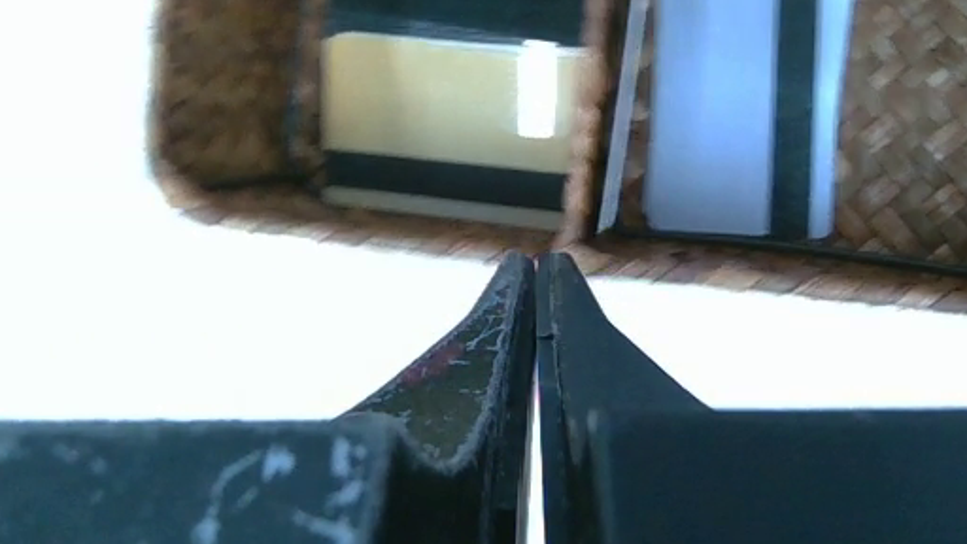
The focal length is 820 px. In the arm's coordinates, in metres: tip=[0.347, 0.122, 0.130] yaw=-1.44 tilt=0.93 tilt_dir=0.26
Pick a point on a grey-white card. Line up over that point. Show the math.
Grey-white card: at (746, 91)
Spot straight below the gripper: (607, 235)
Offset right in the picture: about 0.043 m
Offset up in the picture: about 0.045 m
Picture right, in the arm's axes = (cos(yaw), sin(yaw)) = (cos(-1.44), sin(-1.44)) = (0.130, -0.991)
Picture up, in the arm's axes = (-sin(yaw), cos(yaw)) = (0.991, 0.130)
Move = offset right * picture right + offset up * picture up = 0.043 * (0.130, -0.991) + 0.045 * (0.991, 0.130) = (0.050, -0.037) m
Target = tip + move = (0.347, 0.122) + (0.050, -0.037) = (0.397, 0.085) m
Distance to move = sqrt(0.050^2 + (-0.037)^2) = 0.062 m
Lined up to begin with (within 0.02 m)? 0.062 >= 0.02, so no
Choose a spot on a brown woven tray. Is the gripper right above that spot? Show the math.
Brown woven tray: at (933, 282)
Spot straight below the gripper: (607, 235)
Offset right in the picture: about 0.083 m
Offset up in the picture: about -0.007 m
Picture right, in the arm's axes = (cos(yaw), sin(yaw)) = (cos(-1.44), sin(-1.44)) = (0.130, -0.991)
Picture up, in the arm's axes = (-sin(yaw), cos(yaw)) = (0.991, 0.130)
Move = offset right * picture right + offset up * picture up = 0.083 * (0.130, -0.991) + (-0.007) * (0.991, 0.130) = (0.004, -0.083) m
Target = tip + move = (0.347, 0.122) + (0.004, -0.083) = (0.351, 0.039) m
Distance to move = sqrt(0.004^2 + (-0.083)^2) = 0.083 m
Lined up (within 0.02 m)? 0.083 >= 0.02, so no
